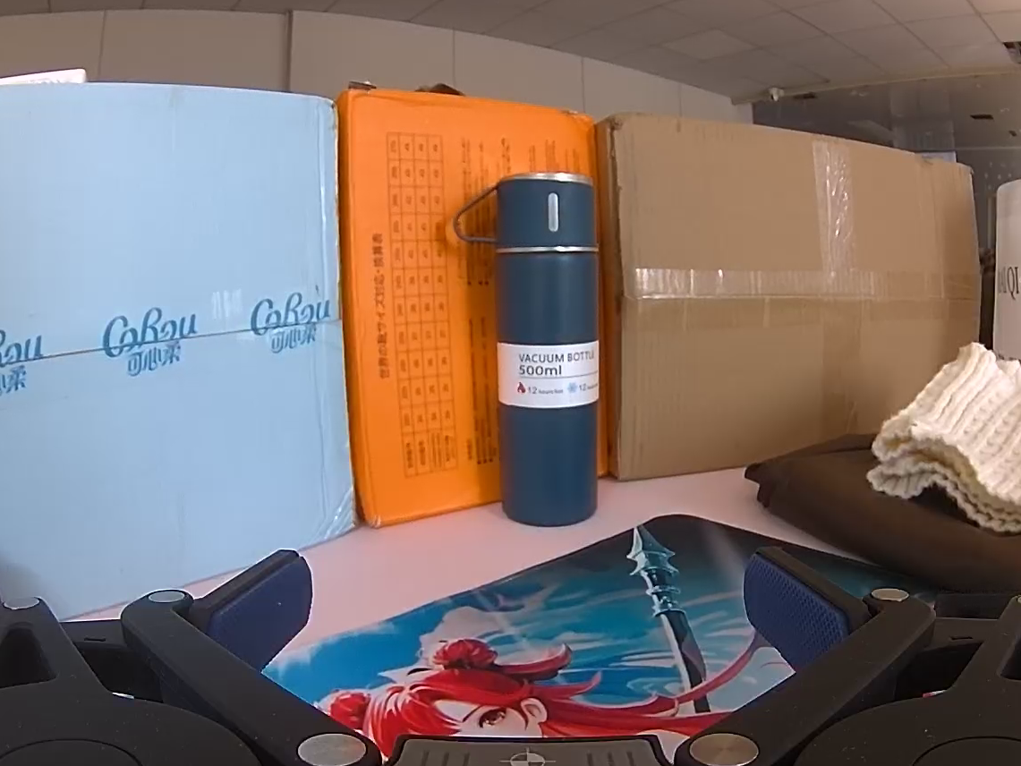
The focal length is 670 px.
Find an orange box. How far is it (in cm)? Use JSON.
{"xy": [430, 332], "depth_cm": 44.2}
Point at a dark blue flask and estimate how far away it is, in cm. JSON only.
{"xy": [547, 359], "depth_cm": 41.6}
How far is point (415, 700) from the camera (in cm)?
23.8
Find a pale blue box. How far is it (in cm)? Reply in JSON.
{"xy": [72, 322], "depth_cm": 27.7}
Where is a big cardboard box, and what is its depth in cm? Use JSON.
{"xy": [787, 305], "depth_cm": 52.1}
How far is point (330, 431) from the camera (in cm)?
40.5
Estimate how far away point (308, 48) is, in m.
3.67
